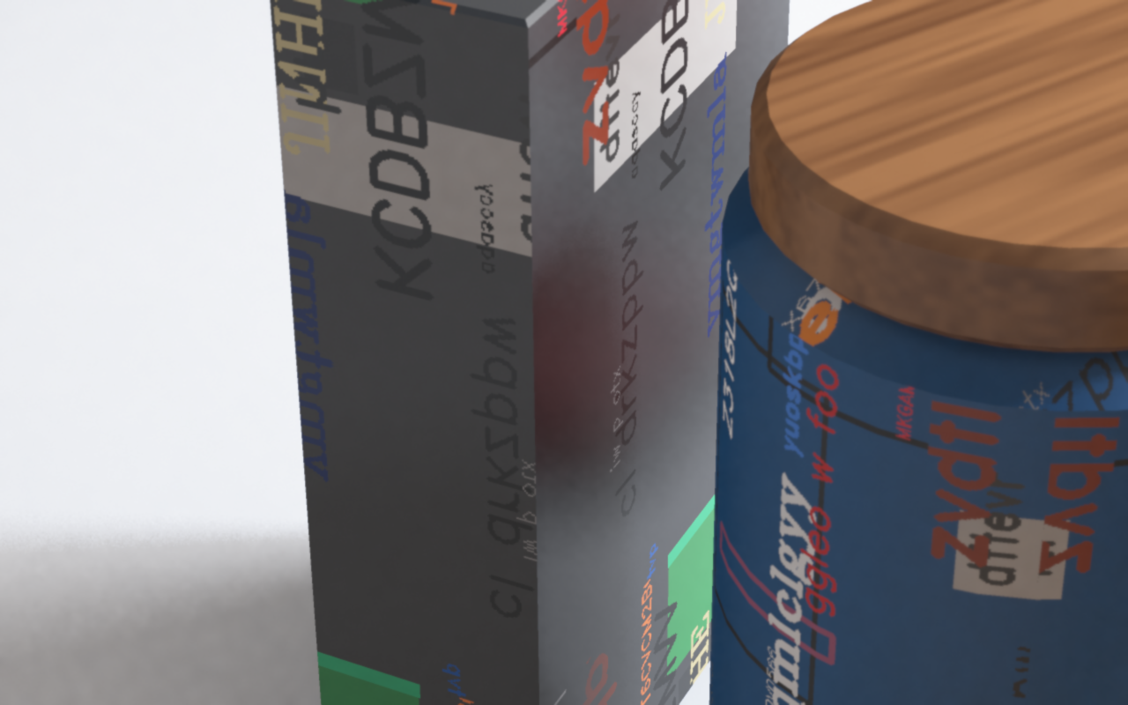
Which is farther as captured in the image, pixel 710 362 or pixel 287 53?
pixel 710 362

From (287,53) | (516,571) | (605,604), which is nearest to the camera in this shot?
(287,53)

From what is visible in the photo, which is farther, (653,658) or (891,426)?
(653,658)

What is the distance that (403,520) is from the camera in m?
0.422

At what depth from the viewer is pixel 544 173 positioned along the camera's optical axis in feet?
1.251

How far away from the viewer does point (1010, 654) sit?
0.359 meters

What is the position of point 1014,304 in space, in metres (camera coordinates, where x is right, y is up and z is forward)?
(0.054, 0.006, 0.335)

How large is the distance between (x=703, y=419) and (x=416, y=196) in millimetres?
96

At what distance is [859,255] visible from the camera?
0.342m

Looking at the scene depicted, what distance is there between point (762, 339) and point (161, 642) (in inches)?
7.36

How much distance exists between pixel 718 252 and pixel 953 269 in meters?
0.120

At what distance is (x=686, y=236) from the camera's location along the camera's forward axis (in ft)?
1.437

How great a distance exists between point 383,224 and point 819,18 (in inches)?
13.64

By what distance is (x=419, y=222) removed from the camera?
1.282 ft

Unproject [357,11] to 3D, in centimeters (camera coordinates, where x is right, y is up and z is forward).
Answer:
(-2.8, 4.6, 37.7)

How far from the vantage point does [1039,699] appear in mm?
363

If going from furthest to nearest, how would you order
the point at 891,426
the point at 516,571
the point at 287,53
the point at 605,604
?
the point at 605,604
the point at 516,571
the point at 287,53
the point at 891,426

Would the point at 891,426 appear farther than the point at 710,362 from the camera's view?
No

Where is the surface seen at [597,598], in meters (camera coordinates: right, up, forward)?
(0.005, -0.039, 0.441)

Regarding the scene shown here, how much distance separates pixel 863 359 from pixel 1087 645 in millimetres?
49

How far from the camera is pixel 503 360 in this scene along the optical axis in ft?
1.301

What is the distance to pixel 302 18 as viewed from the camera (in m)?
0.382

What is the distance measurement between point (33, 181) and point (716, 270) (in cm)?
25.0
